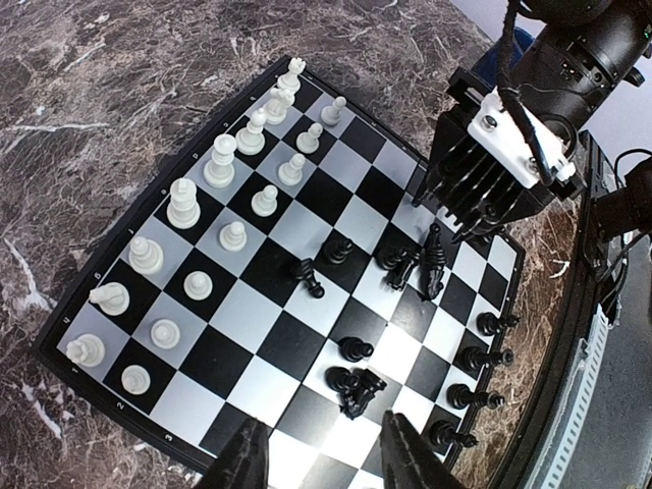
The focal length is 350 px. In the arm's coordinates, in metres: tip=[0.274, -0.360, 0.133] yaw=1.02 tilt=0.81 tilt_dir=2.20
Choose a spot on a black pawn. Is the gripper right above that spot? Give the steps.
Black pawn: pixel (354, 348)
Where the gripper would land: (257, 394)
Offset right in the picture ≈ 0.056 m
Offset up in the picture ≈ 0.026 m
Picture right, in the arm's axes = (cos(yaw), sin(yaw)) = (cos(1.02), sin(1.02)) = (0.523, 0.852)
Picture up, in the arm's axes = (-sin(yaw), cos(yaw)) = (-0.852, 0.523)
Move = offset right × picture right + offset up × picture up = 0.056 × (0.523, 0.852) + 0.026 × (-0.852, 0.523) = (0.007, 0.061) m
Target = tip + move = (0.274, -0.360) + (0.007, 0.061) = (0.281, -0.299) m
Distance to move = √(0.007² + 0.061²) = 0.061 m
Lined up (within 0.02 m)? 0.061 ≥ 0.02, so no
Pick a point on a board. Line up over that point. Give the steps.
Board: pixel (255, 351)
Where the gripper would land: (257, 394)
Offset right in the picture ≈ -0.001 m
Offset up in the picture ≈ 0.025 m
Picture right, in the arm's axes = (cos(yaw), sin(yaw)) = (cos(1.02), sin(1.02)) = (0.523, 0.852)
Picture up, in the arm's axes = (-sin(yaw), cos(yaw)) = (-0.852, 0.523)
Move = offset right × picture right + offset up × picture up = -0.001 × (0.523, 0.852) + 0.025 × (-0.852, 0.523) = (-0.022, 0.012) m
Target = tip + move = (0.274, -0.360) + (-0.022, 0.012) = (0.252, -0.348) m
Distance to move = √((-0.022)² + 0.012²) = 0.025 m
Already lined up (within 0.02 m)? 0.025 ≥ 0.02, so no
